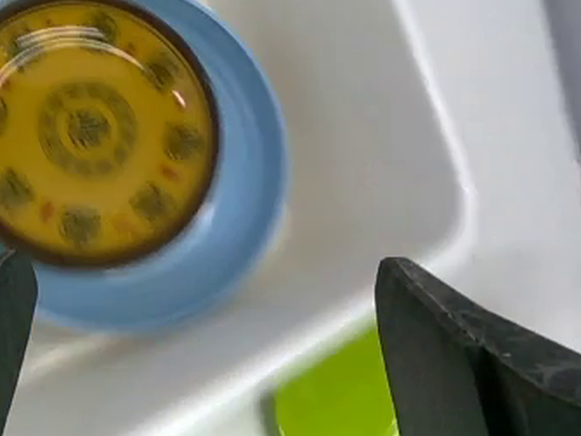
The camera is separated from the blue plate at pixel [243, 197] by 404 mm.
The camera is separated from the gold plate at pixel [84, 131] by 360 mm.
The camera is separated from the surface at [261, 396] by 487 mm.
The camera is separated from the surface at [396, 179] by 414 mm.
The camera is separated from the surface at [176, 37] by 380 mm.
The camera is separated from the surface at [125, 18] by 369 mm.
